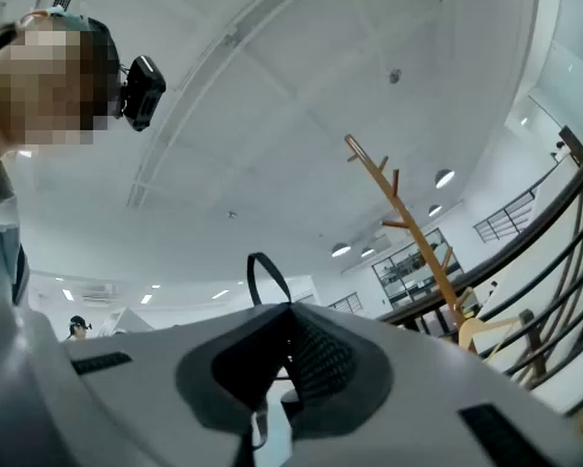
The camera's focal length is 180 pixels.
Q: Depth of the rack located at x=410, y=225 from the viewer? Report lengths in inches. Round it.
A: approximately 19 in
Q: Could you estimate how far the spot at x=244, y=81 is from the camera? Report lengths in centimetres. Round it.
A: approximately 166 cm
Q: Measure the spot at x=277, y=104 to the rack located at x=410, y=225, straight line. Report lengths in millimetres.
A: approximately 2389 mm
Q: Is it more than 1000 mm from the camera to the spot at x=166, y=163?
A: yes
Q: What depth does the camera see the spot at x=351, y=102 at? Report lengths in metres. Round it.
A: approximately 2.27 m
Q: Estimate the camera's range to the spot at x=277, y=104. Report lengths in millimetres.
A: approximately 2066 mm
